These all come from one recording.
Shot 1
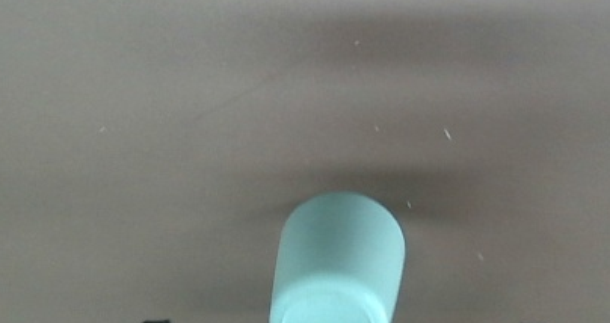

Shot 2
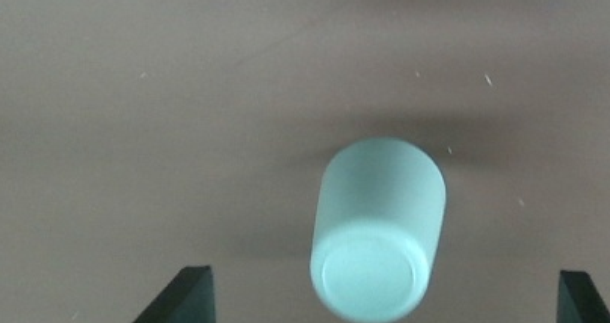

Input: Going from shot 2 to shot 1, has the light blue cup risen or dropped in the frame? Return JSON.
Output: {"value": "dropped"}
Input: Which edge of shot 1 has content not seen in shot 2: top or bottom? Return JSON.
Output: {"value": "top"}
